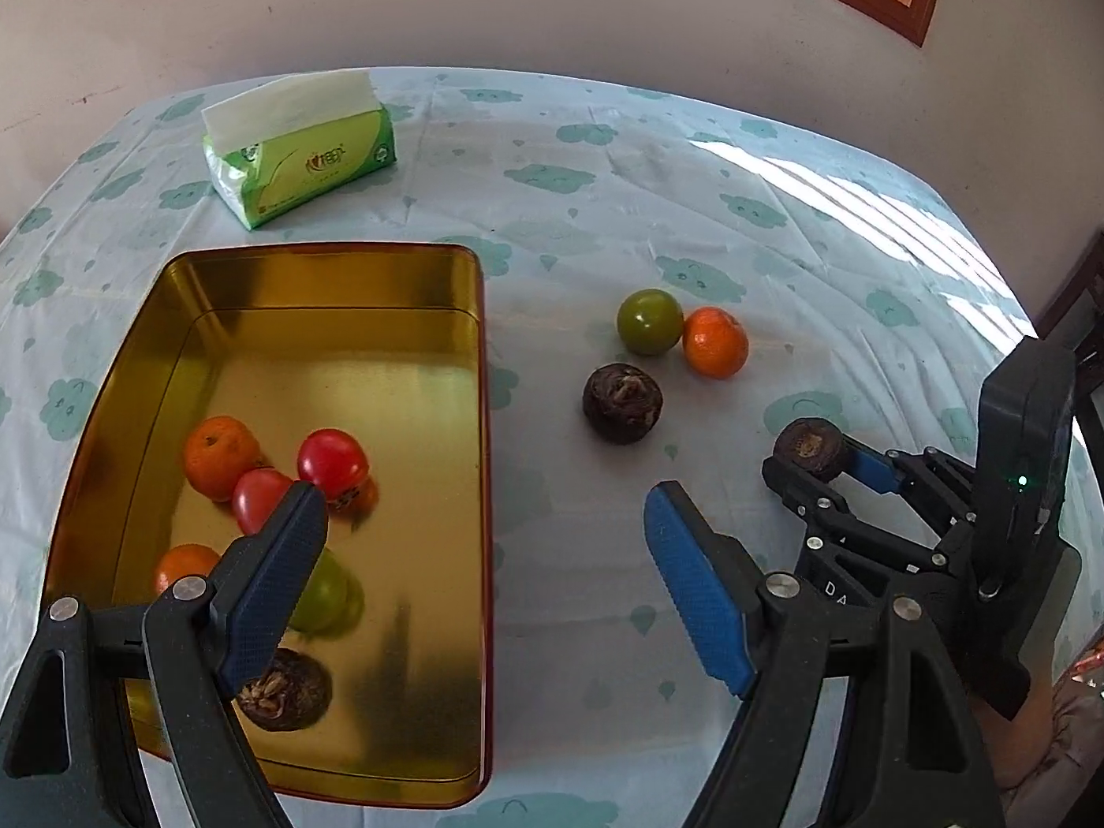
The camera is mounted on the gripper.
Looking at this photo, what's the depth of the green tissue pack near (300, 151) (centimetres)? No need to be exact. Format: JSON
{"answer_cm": 30}
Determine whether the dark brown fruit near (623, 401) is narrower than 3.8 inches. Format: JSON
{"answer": true}
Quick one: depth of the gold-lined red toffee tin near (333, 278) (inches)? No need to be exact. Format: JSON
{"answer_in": 10}
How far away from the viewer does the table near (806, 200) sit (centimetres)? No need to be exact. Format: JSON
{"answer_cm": 40}
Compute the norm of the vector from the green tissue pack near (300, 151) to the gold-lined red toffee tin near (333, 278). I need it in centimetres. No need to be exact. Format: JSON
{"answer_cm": 13}
